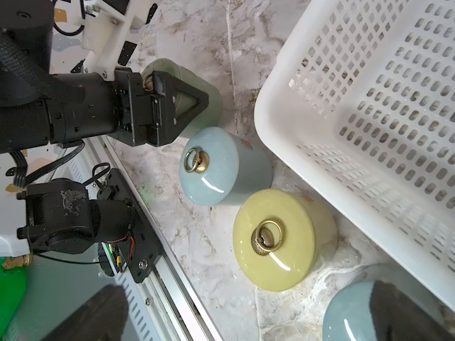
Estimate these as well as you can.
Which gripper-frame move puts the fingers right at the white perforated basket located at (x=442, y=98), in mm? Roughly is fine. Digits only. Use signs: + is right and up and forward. (179, 19, 178)
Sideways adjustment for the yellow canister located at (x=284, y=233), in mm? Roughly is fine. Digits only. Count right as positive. 27
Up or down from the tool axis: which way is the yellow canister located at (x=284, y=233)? down
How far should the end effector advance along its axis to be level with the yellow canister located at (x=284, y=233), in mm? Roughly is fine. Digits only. 96
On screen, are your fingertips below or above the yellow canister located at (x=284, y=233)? below
